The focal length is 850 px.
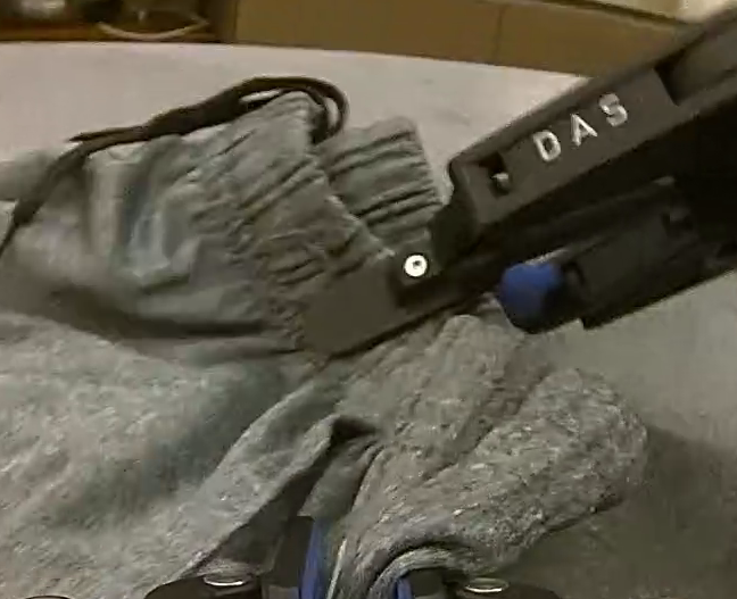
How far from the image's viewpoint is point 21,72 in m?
0.475

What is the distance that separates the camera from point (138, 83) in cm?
48.6

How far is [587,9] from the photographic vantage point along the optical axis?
5.898ft

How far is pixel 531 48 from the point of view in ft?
5.949
